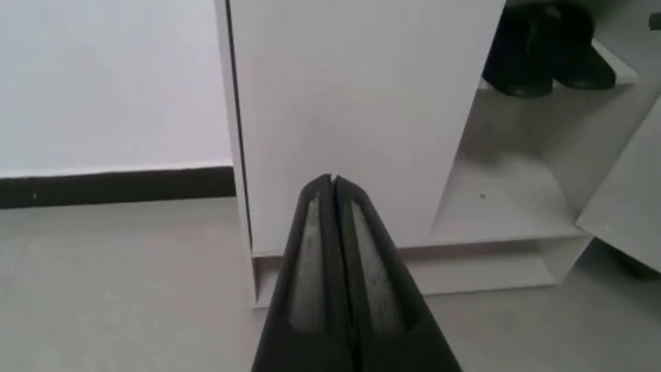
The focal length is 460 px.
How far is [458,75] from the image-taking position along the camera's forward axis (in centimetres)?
39.7

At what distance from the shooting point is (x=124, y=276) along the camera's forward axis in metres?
0.611

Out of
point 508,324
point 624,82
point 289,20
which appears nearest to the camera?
point 289,20

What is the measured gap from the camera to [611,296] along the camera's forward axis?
666mm

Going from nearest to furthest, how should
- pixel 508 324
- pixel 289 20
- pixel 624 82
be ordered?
pixel 289 20
pixel 624 82
pixel 508 324

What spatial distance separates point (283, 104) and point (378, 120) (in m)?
0.088

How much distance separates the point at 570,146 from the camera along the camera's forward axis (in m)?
0.591

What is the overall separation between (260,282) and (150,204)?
24.1 cm

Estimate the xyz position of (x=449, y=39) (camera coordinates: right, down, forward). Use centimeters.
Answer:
(9.3, -11.6, 37.4)

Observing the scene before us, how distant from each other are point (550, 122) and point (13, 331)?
2.481 ft

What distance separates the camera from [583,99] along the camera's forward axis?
56.3 cm

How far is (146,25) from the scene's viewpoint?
1.785 ft

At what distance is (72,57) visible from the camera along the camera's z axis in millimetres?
552

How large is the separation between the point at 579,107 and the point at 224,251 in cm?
50.2

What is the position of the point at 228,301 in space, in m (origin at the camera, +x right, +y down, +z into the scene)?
(-0.141, 0.158, 0.602)

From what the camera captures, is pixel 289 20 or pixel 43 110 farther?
pixel 43 110

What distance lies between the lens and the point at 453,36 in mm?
372

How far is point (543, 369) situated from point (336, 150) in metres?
0.402

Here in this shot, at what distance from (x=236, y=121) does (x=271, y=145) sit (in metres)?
0.040

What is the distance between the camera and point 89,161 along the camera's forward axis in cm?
64.9

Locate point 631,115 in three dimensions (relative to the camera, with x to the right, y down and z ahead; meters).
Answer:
(0.308, -0.072, 0.491)

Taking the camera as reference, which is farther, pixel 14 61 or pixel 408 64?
pixel 14 61

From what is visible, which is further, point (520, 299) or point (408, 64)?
point (520, 299)
